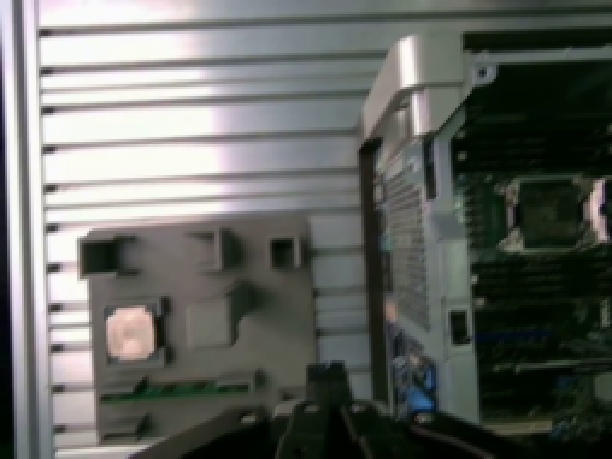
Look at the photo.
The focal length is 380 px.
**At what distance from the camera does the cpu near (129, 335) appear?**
13.9 inches

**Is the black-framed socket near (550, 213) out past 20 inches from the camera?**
no

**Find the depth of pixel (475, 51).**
8.5 inches

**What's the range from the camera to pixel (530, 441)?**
14.1 inches

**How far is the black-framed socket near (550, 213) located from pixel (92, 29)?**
19.4 inches

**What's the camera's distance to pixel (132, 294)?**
14.5 inches

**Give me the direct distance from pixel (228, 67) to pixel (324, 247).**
8.2 inches

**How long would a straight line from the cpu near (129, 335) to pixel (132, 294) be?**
1.6 inches

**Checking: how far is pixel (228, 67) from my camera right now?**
15.2 inches

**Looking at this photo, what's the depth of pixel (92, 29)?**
15.1 inches

